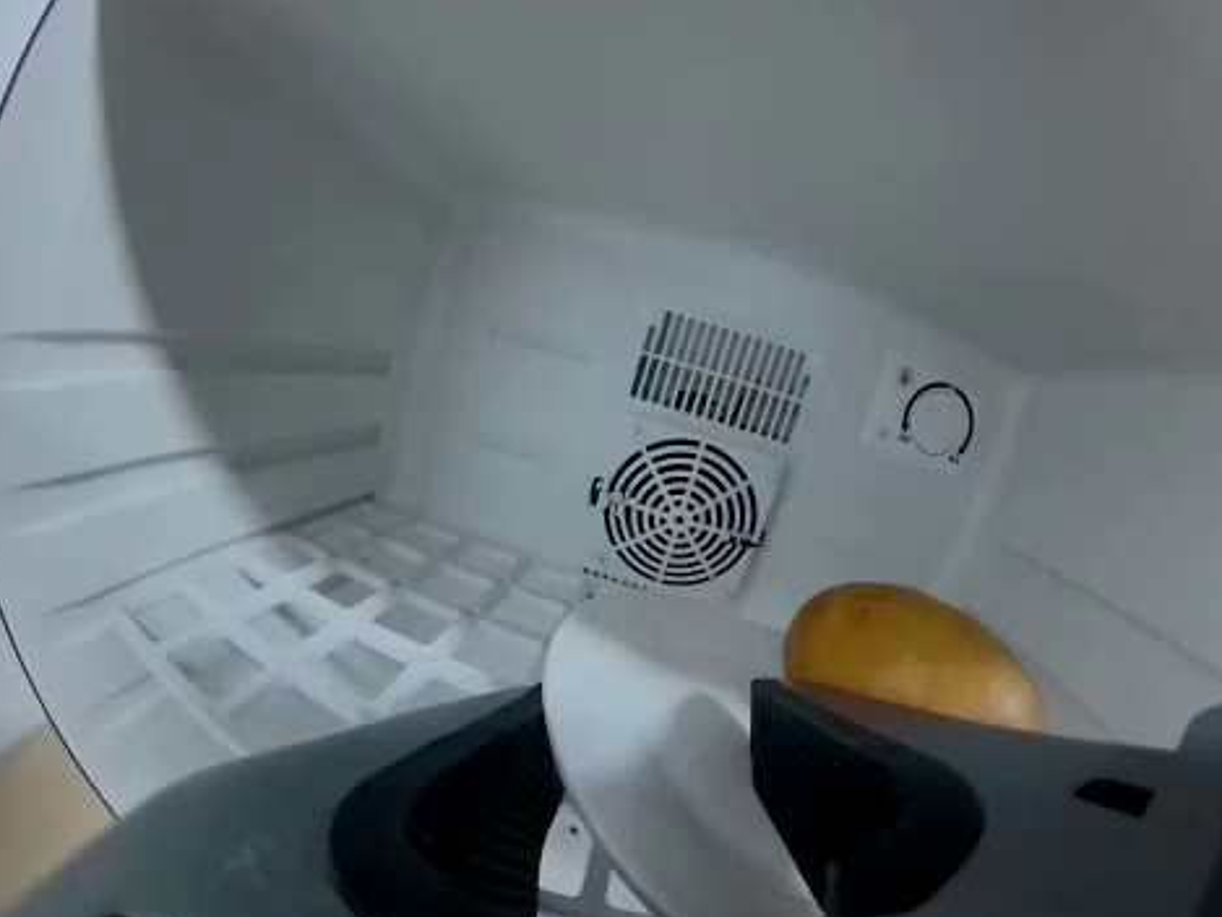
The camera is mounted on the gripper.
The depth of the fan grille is 0.18m.
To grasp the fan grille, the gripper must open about 0.07m.
